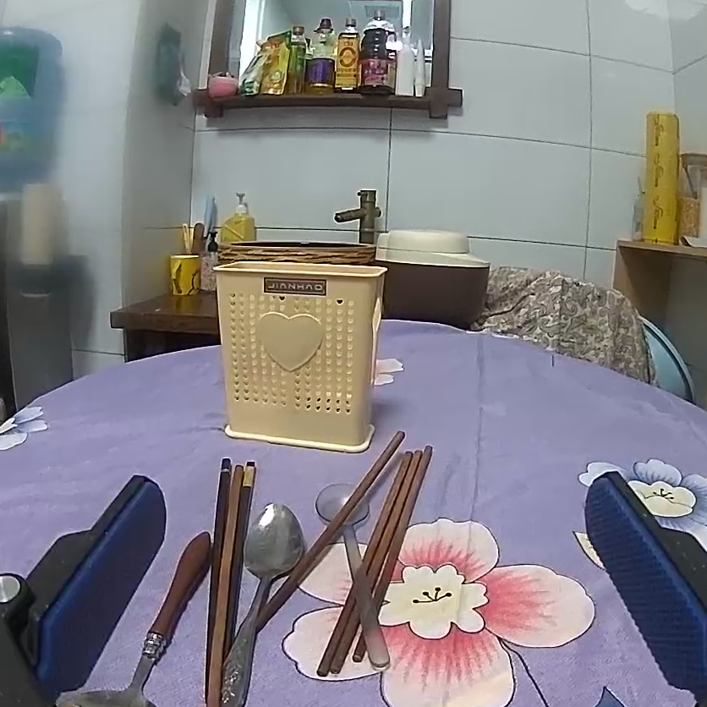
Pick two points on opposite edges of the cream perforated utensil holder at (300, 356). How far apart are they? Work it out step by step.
True size ≈ 13.1 cm
Edges: (223, 352), (374, 359)
Apparent size = √((374 - 223)² + (359 - 352)²) = 151 px
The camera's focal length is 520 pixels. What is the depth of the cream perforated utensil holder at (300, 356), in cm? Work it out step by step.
Depth = focal length × true size / apparent size = 520 × 13.1 / 151 = 45.1 cm
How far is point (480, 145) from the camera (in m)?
1.388
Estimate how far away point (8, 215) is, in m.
0.842
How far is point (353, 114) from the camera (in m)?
1.392
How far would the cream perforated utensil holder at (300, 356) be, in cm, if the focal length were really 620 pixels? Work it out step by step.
Depth = focal length × true size / apparent size = 620 × 13.1 / 151 = 53.8 cm
